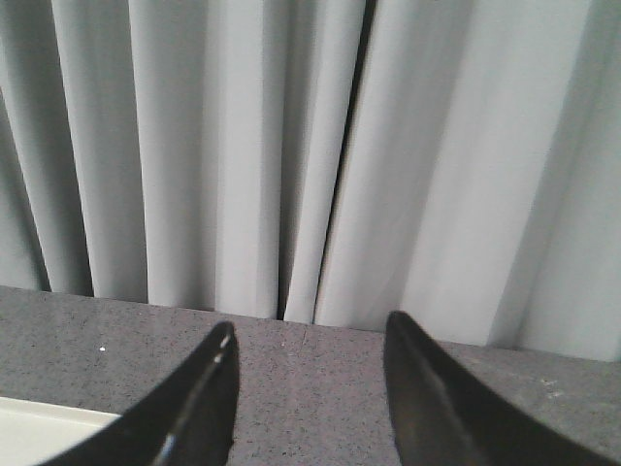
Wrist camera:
Operator: How far does the camera sit from the spot at pixel (46, 387)?
Robot: 53.1 centimeters
Operator: Estimate how far from the lens the spot at pixel (316, 211) is.
Robot: 59.6 centimeters
Operator: Give the depth of the spot at pixel (239, 446) relative to the camera.
Robot: 48.0 centimeters
Operator: What depth does the camera see the spot at pixel (299, 43) at?
Robot: 54.7 centimeters
Operator: Is distance camera to the spot at pixel (69, 347) smaller than 40 centimeters? (yes/no)
Robot: no
